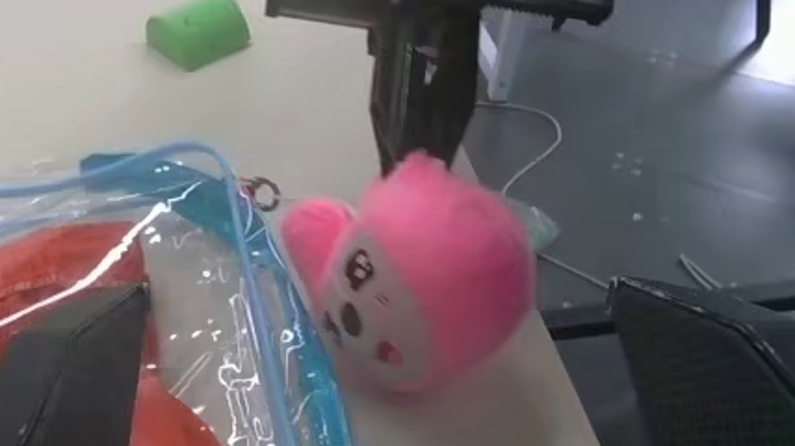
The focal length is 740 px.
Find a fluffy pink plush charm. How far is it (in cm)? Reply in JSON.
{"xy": [420, 279], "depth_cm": 22.4}
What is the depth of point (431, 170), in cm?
23.5
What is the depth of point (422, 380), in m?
0.250
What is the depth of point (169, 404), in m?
0.253
